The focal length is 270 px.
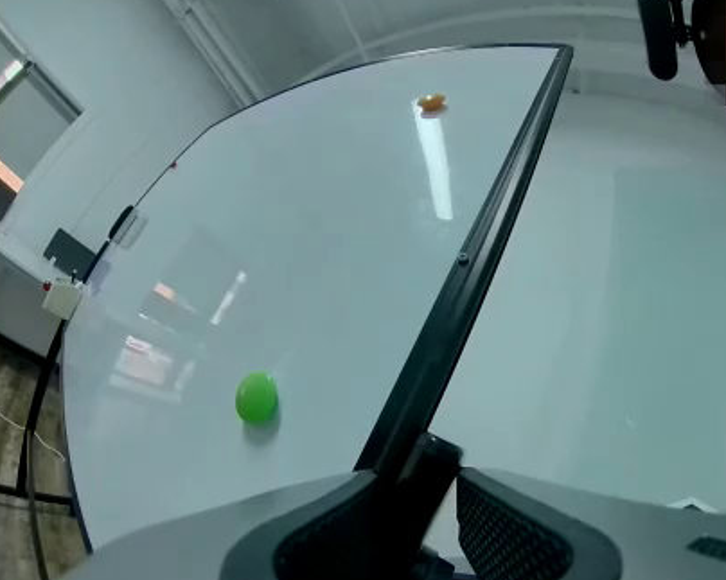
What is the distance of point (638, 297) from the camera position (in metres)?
0.560

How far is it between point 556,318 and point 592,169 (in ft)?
2.663

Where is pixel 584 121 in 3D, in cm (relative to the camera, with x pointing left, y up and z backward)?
(-119.8, 105.1, -116.6)

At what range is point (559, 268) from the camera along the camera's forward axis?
2.469 ft

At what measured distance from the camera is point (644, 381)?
0.439 metres

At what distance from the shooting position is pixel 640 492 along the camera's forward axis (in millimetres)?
304

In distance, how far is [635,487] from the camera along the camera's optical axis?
0.319 m

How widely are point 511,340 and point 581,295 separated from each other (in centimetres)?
26.8

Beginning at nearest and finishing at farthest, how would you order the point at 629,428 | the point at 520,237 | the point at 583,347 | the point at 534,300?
1. the point at 629,428
2. the point at 583,347
3. the point at 534,300
4. the point at 520,237

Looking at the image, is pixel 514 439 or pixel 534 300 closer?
pixel 514 439

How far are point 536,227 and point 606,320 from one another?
451mm

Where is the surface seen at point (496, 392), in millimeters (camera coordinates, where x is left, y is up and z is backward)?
(-362, -273, -639)

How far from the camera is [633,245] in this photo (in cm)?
65.1

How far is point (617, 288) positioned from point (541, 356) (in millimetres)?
339

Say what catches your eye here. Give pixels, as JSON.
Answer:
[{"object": "small round green magnet", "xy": [256, 399]}]

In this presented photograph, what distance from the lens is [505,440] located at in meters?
0.552

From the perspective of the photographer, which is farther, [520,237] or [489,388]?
[520,237]

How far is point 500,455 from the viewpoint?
53.8cm
